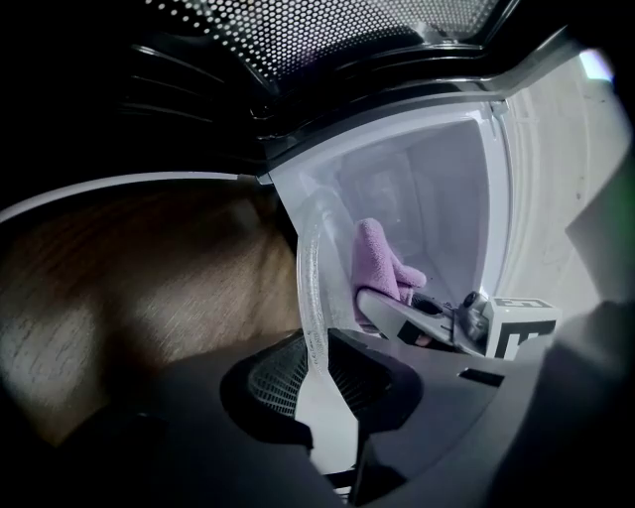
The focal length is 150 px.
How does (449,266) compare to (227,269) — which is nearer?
(227,269)

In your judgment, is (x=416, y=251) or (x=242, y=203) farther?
(x=416, y=251)

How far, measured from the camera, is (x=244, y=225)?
0.125 meters

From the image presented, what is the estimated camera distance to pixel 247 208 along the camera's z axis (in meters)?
0.132

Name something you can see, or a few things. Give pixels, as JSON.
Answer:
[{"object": "turntable plate", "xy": [310, 289]}]

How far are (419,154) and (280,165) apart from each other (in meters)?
0.295

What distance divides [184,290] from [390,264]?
167 millimetres

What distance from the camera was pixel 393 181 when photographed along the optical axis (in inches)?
12.81

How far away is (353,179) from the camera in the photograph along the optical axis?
352 millimetres

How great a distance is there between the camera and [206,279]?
8.5cm

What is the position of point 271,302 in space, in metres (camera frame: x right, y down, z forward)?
(-0.044, 0.043, 0.136)

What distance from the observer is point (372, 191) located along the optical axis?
1.172 ft

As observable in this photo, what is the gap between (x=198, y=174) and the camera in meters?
0.073

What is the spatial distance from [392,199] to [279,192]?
1.046ft

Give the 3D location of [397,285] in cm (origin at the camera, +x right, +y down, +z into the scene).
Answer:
(8.6, 3.1, 14.8)

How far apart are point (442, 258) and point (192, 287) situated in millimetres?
423

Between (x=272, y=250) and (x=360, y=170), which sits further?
(x=360, y=170)

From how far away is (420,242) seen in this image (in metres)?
0.367
